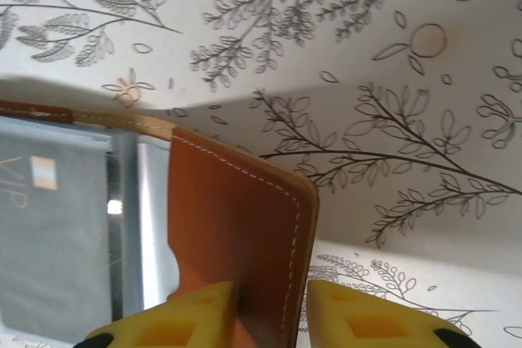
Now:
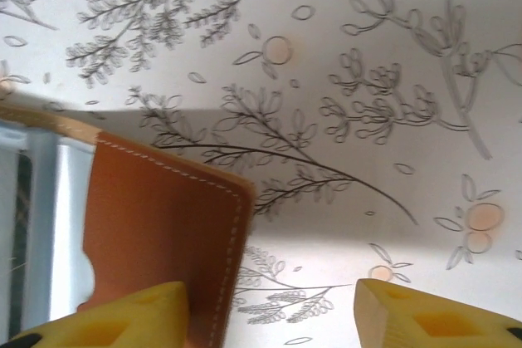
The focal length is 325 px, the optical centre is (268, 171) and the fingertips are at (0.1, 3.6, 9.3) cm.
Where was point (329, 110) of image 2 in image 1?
[490, 109]
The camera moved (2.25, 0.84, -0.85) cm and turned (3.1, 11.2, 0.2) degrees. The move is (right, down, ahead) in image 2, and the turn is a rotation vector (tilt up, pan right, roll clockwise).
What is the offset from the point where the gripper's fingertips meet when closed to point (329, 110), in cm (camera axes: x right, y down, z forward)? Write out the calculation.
Same point in image 1: (490, 109)
Lens distortion: small
Without the rotation = (490, 109) rotated by (-3.1, -11.2, -0.2) degrees = (405, 132)
Disparity in x = 405 - 329 = 76 px
Pixels from centre = 405 - 268 = 137 px
Depth = (focal length * move right - pixels from centre * move ahead) / disparity = (325 * 2.25 - 137 * (-0.85)) / 76 = (731.25 - (-116.45)) / 76 = 847.7 / 76 = 11.2 cm
Right of the camera = (x - centre x) * depth / focal length = (329 - 268) * 11.2 / 325 = 2.1 cm
Down from the camera = (y - centre y) * depth / focal length = (110 - 171) * 11.2 / 325 = -2.1 cm
From the fingertips = (right, down, depth) - fingertips = (2.1, -2.1, 11.2) - (0.1, 3.6, 9.3) = (2.0, -5.7, 1.9) cm
Between the fingers? no
